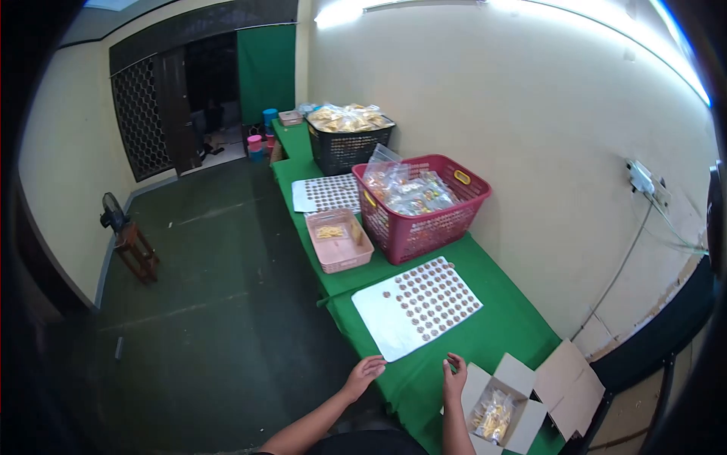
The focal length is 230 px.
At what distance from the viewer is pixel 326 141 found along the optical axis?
52.59 inches

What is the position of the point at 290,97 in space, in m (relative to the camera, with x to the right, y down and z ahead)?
(-1.151, -1.783, 2.910)

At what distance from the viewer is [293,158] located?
1667 mm

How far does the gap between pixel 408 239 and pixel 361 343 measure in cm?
42.2

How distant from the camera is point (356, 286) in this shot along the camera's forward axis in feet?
2.927

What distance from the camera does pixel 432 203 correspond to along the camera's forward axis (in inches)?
39.32

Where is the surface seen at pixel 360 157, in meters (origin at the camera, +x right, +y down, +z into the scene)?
(-0.059, -0.416, 1.508)

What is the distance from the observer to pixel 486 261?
1034 mm

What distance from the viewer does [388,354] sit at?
710 mm

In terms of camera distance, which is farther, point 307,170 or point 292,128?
point 292,128

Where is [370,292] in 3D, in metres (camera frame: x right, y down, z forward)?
(0.004, 0.288, 0.895)

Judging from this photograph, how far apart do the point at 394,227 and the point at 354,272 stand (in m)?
0.260

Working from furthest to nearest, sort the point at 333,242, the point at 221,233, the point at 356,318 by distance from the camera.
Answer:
the point at 221,233 → the point at 333,242 → the point at 356,318

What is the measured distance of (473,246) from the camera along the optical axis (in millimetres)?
1104

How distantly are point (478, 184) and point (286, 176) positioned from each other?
1.176 meters

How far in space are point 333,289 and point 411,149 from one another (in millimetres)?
1729

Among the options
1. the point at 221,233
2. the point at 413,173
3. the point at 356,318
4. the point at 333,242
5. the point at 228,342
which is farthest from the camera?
the point at 221,233

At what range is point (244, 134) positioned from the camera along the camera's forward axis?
293.2 centimetres

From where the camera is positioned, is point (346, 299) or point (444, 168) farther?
point (444, 168)

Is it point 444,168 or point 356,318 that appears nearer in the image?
point 356,318

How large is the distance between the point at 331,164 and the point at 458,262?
0.980 metres

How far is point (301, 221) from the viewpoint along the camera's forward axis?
3.781 feet

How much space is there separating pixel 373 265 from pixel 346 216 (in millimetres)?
332
